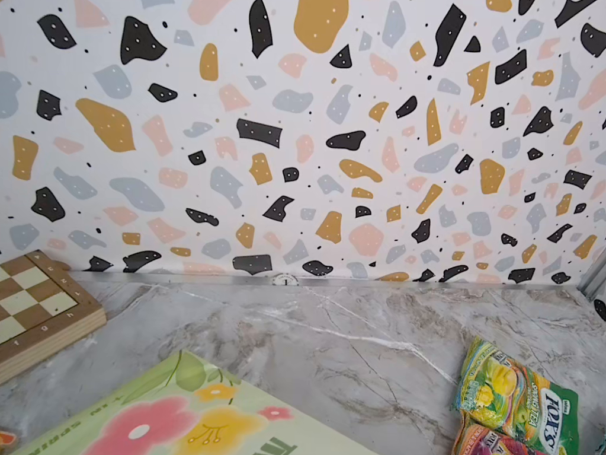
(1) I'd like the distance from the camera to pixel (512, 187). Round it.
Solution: ~23 in
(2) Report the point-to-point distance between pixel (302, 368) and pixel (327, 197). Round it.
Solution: ~9 in
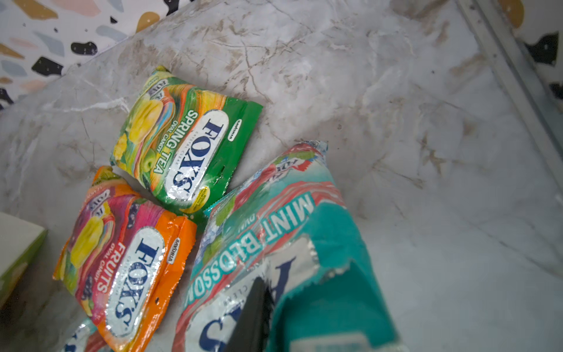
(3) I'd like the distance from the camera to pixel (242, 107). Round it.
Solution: ~8 in
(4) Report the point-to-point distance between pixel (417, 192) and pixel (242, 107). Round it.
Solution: ~7 in
